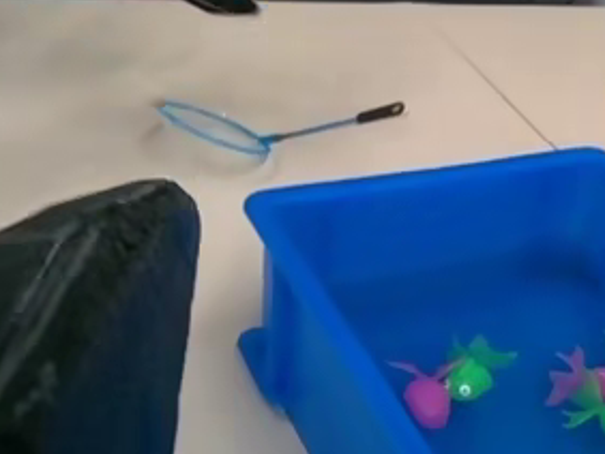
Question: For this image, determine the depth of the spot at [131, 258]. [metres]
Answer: 0.082 meters

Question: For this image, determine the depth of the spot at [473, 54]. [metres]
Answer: 0.689 meters

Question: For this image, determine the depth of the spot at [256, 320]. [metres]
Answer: 0.379 meters

